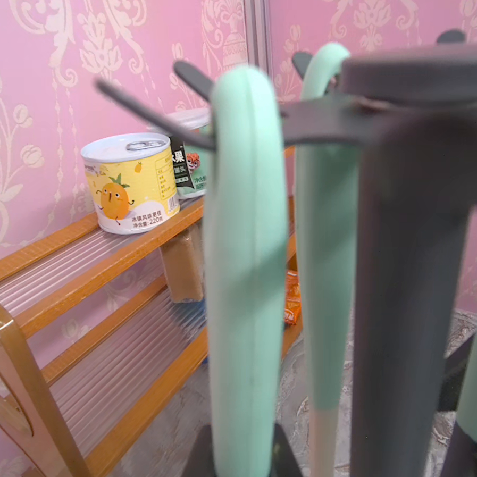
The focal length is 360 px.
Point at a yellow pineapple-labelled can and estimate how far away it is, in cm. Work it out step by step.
Pixel: (130, 173)
Endpoints: (91, 193), (173, 172)
Apparent span = √((173 − 91)² + (193 − 172)²) = 85 px
True span ≈ 7.0 cm
Depth = focal length × true span ÷ apparent span = 360 × 7.0 ÷ 85 = 29.6 cm
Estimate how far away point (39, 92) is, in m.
0.385
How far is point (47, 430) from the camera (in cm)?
22.6
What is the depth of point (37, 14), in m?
0.370
